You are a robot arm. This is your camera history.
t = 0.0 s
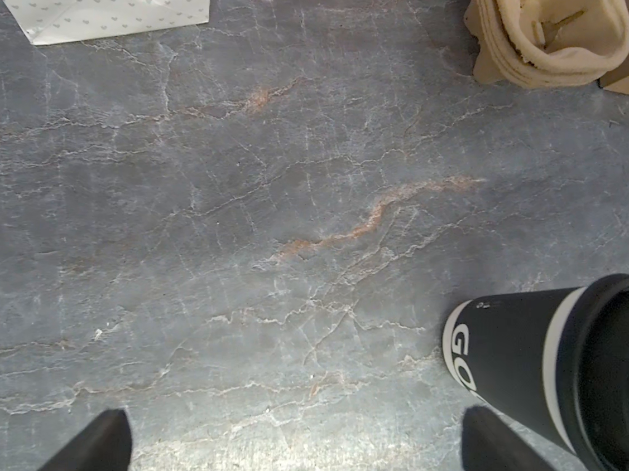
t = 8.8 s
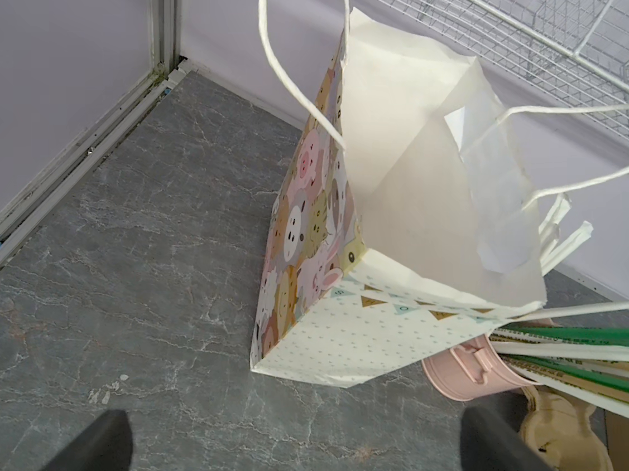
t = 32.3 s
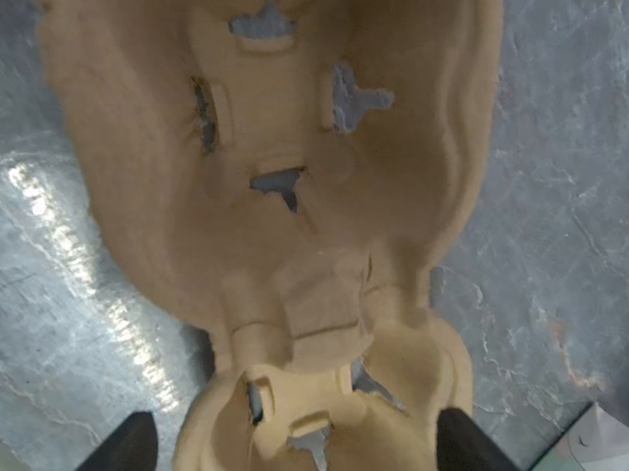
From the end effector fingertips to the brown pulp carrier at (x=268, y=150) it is 8.3 cm.
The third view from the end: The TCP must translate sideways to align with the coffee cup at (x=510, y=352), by 11.5 cm right.
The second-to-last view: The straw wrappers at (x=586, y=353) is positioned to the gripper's right.
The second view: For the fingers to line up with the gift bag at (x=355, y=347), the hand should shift 5.6 cm right.
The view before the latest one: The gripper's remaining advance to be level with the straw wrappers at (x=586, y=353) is 18.9 cm.
